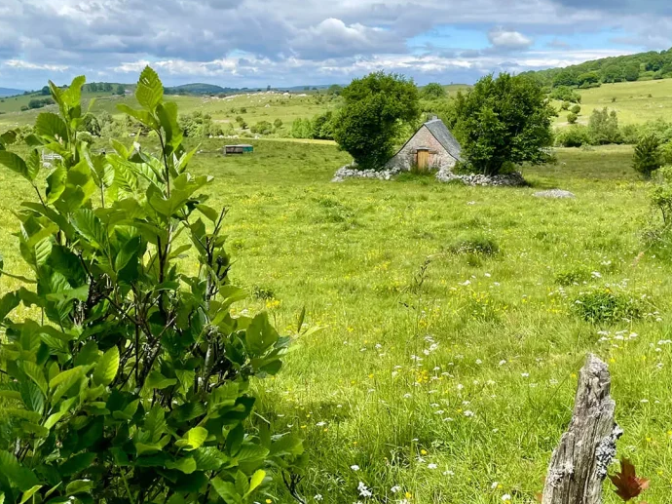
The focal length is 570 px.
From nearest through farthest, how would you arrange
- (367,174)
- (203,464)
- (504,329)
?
(203,464) < (504,329) < (367,174)

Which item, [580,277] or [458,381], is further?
[580,277]

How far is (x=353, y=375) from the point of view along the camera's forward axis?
714cm

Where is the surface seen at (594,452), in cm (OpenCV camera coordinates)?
(91, 71, 210)

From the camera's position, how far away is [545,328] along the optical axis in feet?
28.0

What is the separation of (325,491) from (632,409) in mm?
3105

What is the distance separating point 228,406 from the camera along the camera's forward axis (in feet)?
6.02

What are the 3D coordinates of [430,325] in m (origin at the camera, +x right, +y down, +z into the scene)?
(1.48, 1.13, 9.11)

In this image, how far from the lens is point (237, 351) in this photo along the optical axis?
6.59 ft

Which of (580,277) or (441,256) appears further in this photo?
(441,256)

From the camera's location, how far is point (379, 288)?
473 inches

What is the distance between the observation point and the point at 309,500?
14.1 feet

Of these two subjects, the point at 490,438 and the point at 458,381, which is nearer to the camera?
the point at 490,438

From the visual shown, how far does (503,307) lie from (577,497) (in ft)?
26.9

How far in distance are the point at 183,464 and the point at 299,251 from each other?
1511cm

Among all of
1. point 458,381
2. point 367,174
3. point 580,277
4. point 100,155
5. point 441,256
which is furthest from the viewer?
point 367,174

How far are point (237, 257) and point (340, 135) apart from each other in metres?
35.4

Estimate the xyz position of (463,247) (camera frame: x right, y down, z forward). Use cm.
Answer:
(337, -15, 1538)

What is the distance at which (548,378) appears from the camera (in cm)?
633

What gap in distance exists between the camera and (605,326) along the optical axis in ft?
27.5

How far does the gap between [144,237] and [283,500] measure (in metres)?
3.25

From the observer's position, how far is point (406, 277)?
1286 centimetres

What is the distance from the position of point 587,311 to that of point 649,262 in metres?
5.54
